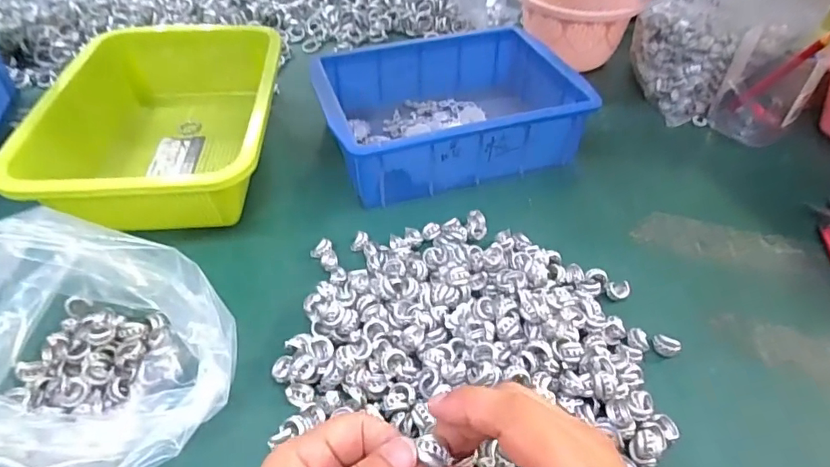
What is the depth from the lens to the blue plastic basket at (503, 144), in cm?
51.8
